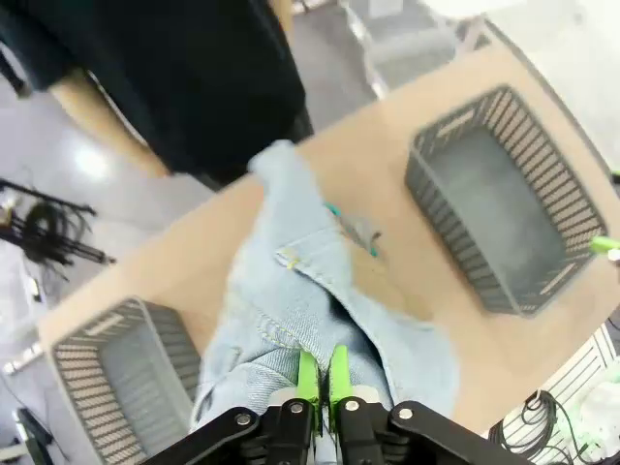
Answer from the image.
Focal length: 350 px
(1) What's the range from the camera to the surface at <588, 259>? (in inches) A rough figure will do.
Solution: 16
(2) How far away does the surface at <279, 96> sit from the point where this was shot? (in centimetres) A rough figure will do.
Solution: 61
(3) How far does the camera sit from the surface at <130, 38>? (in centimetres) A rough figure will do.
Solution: 36
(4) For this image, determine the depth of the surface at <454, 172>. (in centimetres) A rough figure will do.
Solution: 56
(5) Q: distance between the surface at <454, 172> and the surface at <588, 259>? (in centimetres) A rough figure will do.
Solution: 27
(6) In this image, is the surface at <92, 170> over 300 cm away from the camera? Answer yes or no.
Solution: No.
